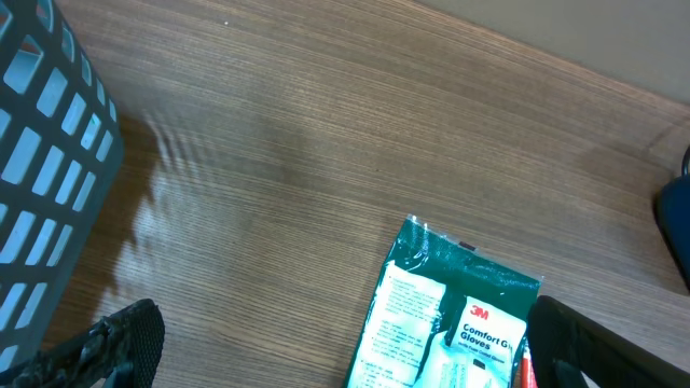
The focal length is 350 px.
Along the approach axis, how far is the green package located at (442, 338) ahead of the jaws in millimetres? A rough figure will do. Number only. Answer: 131
gripper cam: up or down to line up with the green package located at (442, 338)? Answer: down
Is the green package located at (442, 338) to the gripper's left or to its right? Answer: right
